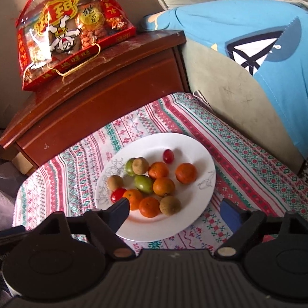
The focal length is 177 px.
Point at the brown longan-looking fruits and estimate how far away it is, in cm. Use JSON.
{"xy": [169, 205], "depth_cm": 22.7}
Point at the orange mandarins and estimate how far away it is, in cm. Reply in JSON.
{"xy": [149, 206], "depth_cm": 23.3}
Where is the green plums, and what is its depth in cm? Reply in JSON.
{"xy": [143, 184], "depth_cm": 25.8}
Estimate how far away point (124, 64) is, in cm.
30.9
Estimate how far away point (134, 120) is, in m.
0.399
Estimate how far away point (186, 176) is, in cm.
25.2
